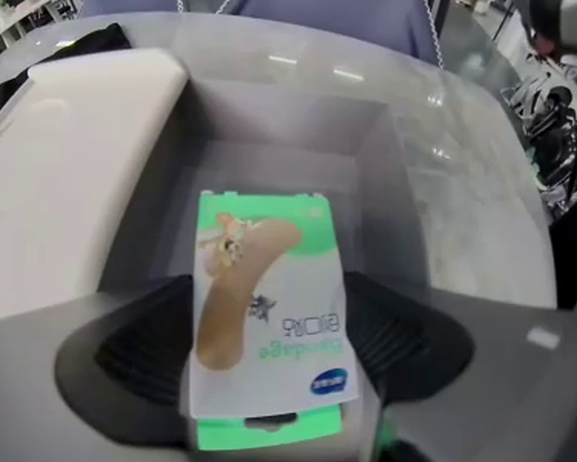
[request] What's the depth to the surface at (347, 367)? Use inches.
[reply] about 3.7 inches
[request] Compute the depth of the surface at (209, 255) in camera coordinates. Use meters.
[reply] about 0.097 meters
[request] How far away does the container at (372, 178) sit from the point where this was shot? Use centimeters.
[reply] about 13.5 centimeters
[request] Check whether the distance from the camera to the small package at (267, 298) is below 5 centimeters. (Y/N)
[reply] N
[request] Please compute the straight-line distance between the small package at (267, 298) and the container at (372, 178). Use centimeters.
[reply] about 9.1 centimeters
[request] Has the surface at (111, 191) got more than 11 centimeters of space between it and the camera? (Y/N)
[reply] N
